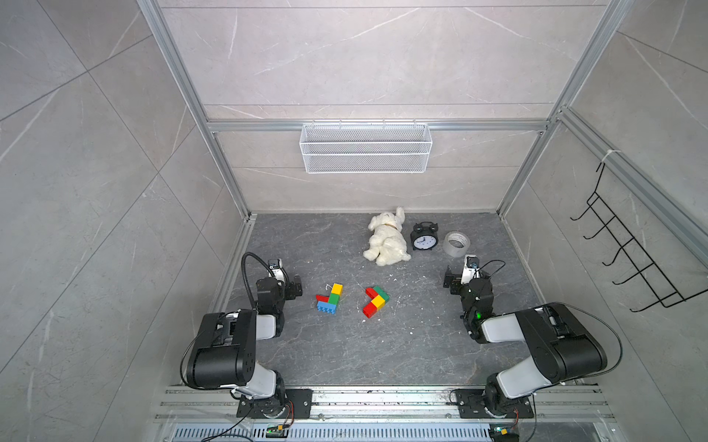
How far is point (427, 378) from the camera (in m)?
0.798
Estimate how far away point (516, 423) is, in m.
0.725
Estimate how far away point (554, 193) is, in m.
0.954
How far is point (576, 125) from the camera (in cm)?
81.9
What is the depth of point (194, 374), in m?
0.442
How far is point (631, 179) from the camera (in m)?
0.653
